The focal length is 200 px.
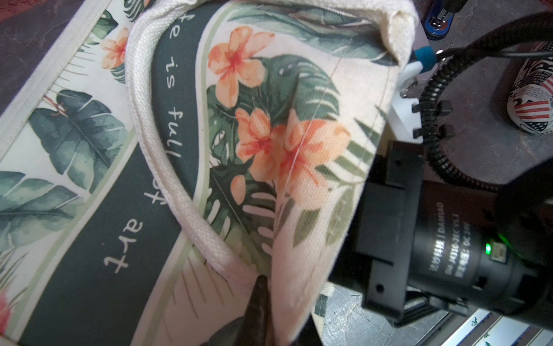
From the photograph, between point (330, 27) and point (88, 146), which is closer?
point (330, 27)

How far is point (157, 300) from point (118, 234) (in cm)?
5.3

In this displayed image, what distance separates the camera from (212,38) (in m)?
0.12

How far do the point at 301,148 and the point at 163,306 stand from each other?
118 mm

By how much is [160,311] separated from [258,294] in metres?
0.08

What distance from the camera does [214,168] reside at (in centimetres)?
12.3

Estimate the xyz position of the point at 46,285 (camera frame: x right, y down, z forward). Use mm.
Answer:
(-160, 73, 143)

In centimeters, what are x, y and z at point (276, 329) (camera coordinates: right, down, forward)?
(0.0, 4.7, 6.6)

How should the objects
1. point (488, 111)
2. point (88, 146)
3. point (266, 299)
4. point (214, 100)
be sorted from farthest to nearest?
point (488, 111) > point (88, 146) > point (214, 100) > point (266, 299)

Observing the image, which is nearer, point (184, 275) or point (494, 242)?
point (494, 242)

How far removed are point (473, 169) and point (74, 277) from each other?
0.42 meters

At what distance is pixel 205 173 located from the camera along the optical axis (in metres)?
0.13

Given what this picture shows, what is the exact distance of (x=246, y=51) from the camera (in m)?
0.10

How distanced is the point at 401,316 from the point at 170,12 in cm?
19.7

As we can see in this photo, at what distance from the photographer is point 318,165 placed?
77mm

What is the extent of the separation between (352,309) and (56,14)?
625 mm

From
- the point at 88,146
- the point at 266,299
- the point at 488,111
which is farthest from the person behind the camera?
the point at 488,111

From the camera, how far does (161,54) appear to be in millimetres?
141

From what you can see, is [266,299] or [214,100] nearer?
[266,299]

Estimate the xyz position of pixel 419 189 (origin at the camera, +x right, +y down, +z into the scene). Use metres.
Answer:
(0.059, 0.006, 0.084)

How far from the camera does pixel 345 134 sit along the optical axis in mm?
76

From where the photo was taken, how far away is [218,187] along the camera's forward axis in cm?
12.2

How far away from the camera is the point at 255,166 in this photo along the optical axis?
0.11 meters
